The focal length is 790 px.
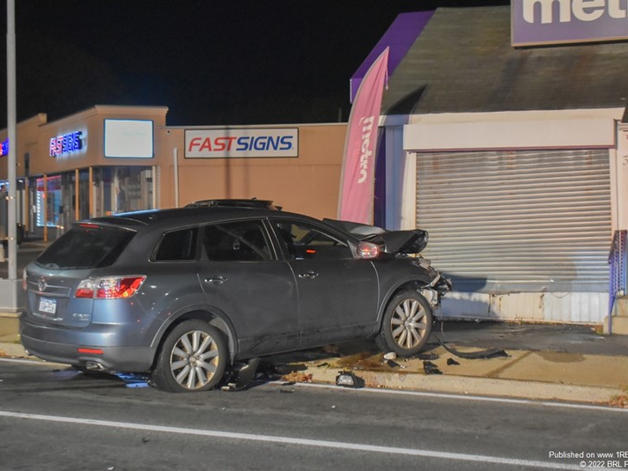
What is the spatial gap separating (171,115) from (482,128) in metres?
38.8

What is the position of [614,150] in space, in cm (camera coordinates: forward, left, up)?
(1160, -440, 125)

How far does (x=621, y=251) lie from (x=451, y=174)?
9.03 ft

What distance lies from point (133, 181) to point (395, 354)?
18.8 metres

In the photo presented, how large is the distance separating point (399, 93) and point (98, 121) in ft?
48.9

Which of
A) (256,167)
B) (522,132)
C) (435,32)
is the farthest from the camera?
(256,167)

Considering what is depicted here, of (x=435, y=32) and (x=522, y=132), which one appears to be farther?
(x=435, y=32)

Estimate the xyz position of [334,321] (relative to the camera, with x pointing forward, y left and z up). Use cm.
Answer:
(832, -21, -91)

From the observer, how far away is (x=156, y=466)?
17.9ft

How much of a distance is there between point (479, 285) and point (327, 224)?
4.38m

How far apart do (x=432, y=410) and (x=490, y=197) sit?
5781 millimetres

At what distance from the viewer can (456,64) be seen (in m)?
13.4

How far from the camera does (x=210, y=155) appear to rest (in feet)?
79.9

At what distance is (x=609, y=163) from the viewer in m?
11.6

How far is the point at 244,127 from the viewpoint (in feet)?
78.3

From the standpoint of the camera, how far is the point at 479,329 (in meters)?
11.2

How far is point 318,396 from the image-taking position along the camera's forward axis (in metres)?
7.63

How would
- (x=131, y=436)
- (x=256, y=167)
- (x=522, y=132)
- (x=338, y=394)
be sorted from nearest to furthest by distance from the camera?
(x=131, y=436)
(x=338, y=394)
(x=522, y=132)
(x=256, y=167)

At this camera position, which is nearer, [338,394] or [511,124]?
[338,394]

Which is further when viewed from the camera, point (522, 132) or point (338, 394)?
point (522, 132)

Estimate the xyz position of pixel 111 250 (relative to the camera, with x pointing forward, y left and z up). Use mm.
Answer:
(7217, 1862, -138)

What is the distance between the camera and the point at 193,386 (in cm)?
747

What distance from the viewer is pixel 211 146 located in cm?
2429
